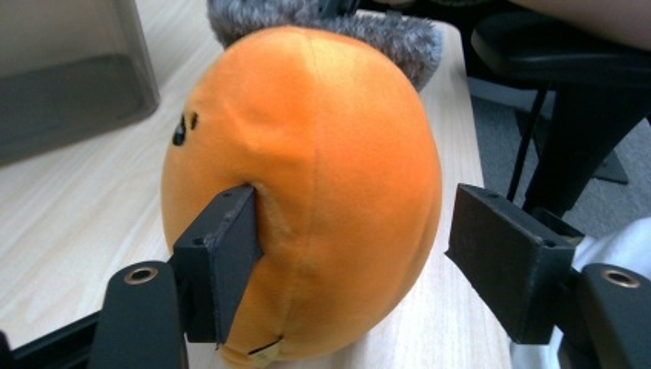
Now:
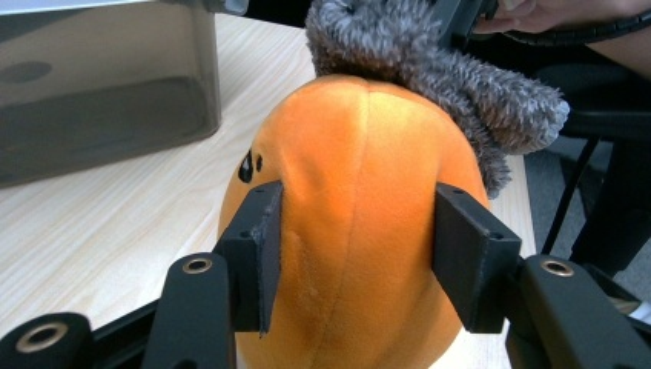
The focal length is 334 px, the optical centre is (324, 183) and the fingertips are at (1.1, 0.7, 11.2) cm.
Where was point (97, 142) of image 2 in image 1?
[18, 133]
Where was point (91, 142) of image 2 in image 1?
[10, 133]
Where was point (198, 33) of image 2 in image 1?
[119, 3]
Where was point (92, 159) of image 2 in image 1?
[15, 152]
